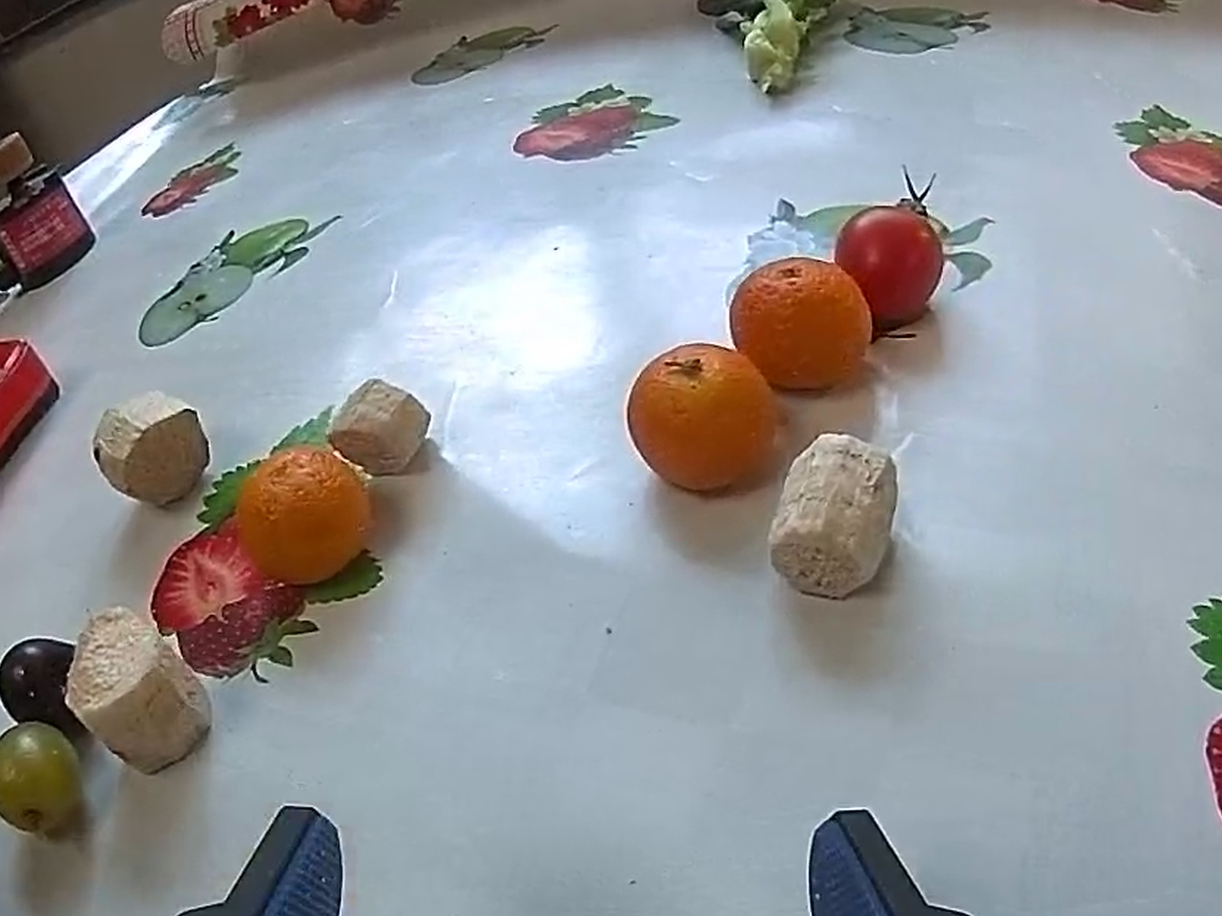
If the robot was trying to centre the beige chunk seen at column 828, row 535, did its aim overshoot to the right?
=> no
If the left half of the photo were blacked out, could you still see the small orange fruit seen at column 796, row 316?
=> yes
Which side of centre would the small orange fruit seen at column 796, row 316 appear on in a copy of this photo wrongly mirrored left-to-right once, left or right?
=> left
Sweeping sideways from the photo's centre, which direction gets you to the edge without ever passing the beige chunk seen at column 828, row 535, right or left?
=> left
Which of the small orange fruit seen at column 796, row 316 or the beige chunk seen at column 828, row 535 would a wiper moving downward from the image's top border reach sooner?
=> the small orange fruit
